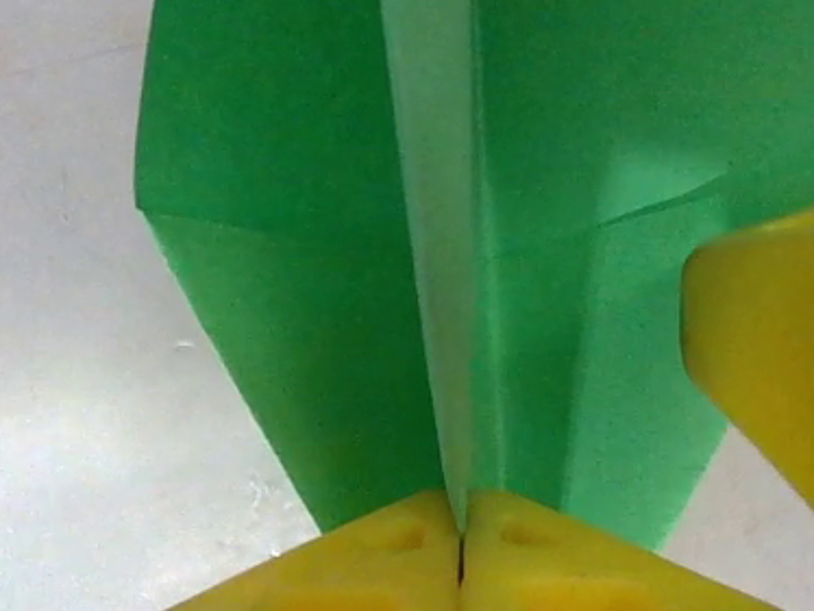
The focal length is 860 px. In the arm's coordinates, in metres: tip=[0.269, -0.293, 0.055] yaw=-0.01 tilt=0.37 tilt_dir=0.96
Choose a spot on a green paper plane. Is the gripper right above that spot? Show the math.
Green paper plane: at (492, 133)
Spot straight below the gripper: (425, 450)
Offset right in the picture ~ 0.010 m
Offset up in the picture ~ 0.043 m
Picture right, in the arm's axes = (cos(yaw), sin(yaw)) = (cos(-0.01), sin(-0.01)) = (1.000, -0.010)
Picture up, in the arm's axes = (-sin(yaw), cos(yaw)) = (0.010, 1.000)
Move = offset right * picture right + offset up * picture up = 0.010 * (1.000, -0.010) + 0.043 * (0.010, 1.000) = (0.010, 0.043) m
Target = tip + move = (0.269, -0.293) + (0.010, 0.043) = (0.279, -0.250) m
Distance to move = sqrt(0.010**2 + 0.043**2) = 0.044 m
Lined up (within 0.02 m)? 0.044 >= 0.02, so no
